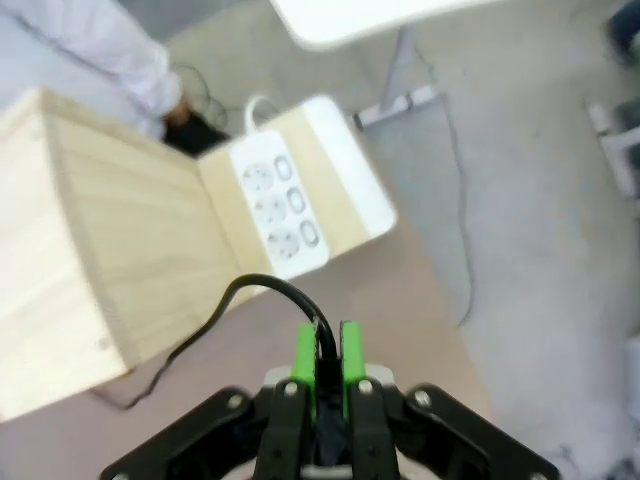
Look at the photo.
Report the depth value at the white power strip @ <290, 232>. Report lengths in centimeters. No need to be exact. 42 cm, roughly.
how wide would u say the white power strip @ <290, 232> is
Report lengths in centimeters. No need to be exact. Around 7 cm, I'd say.
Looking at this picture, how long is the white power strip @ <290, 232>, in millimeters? Estimated 181 mm.
